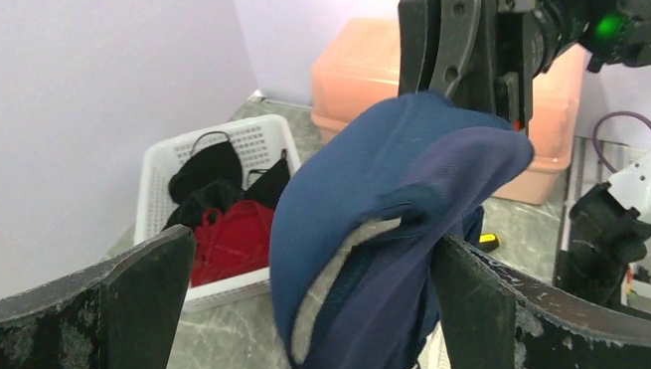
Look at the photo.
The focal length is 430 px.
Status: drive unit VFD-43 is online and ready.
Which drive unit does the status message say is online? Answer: The drive unit reported online is VFD-43.
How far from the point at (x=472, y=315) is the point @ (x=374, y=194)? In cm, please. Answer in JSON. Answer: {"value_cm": 4}
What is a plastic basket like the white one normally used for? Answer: It is normally used for holding and carrying things such as clothes or household items.
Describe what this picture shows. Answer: A dark blue fabric item is held up near the gripper, with a white basket holding black and red fabric items and an orange bin behind it.
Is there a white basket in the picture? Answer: Yes, there is.
